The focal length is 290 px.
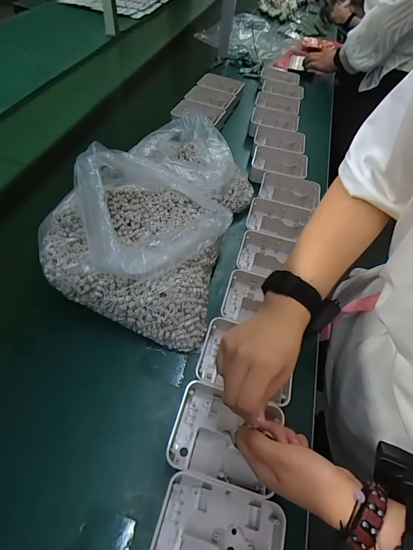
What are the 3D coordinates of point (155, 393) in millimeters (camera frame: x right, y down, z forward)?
(-71, 165, 409)

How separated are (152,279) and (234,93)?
2.323ft

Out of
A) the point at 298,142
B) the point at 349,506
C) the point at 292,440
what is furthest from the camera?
the point at 298,142

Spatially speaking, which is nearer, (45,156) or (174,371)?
(174,371)

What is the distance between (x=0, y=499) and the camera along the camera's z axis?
1.241ft

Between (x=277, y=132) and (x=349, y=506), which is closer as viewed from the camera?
(x=349, y=506)

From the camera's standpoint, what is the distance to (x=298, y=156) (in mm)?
699

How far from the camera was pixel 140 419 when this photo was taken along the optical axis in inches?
15.51

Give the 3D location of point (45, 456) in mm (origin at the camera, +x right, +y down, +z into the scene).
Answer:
(-234, 265, 426)

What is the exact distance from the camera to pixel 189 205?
52.3 centimetres

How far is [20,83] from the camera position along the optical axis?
3.676ft

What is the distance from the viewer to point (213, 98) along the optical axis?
803 millimetres

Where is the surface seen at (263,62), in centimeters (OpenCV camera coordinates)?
(20.9, -78.1, 107.3)

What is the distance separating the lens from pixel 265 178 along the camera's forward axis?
2.152ft

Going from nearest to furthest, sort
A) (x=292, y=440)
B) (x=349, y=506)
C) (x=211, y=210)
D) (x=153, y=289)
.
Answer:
(x=349, y=506), (x=292, y=440), (x=153, y=289), (x=211, y=210)

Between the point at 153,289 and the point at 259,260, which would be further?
the point at 259,260

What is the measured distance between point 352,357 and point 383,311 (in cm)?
13.7

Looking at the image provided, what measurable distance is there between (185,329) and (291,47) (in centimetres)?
130.6

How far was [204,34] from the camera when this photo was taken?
3.788 ft

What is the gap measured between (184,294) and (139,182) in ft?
0.71

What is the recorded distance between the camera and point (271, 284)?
326mm

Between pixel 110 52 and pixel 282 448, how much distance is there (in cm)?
132.6

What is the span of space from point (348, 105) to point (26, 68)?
111.7cm
